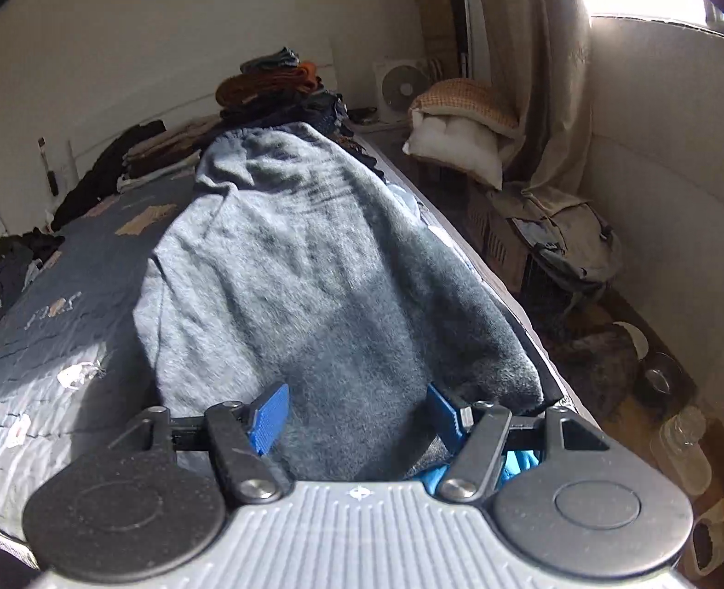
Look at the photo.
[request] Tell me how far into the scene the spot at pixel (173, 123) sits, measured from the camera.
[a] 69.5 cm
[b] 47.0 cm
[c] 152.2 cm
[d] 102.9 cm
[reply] [c] 152.2 cm
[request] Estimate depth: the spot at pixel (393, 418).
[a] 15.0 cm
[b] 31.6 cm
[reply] [a] 15.0 cm
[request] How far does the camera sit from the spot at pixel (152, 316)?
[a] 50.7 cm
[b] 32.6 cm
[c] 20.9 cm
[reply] [c] 20.9 cm
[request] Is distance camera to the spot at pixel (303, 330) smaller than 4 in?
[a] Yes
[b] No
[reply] [b] No
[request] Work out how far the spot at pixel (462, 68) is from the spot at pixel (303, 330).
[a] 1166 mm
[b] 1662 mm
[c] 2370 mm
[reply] [b] 1662 mm
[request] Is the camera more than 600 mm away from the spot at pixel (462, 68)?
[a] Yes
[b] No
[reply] [a] Yes
